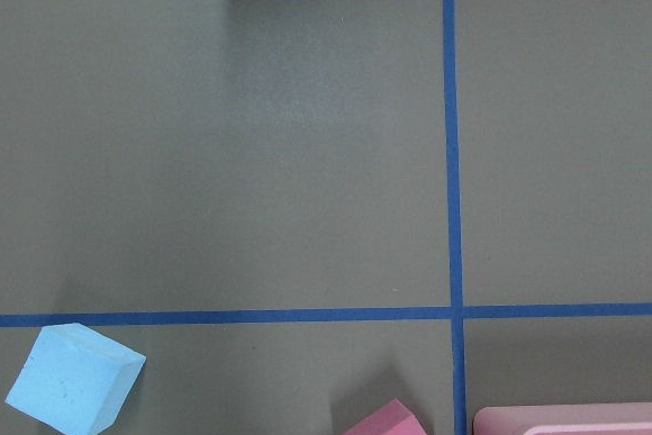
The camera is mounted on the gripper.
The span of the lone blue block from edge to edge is 3.1 inches.
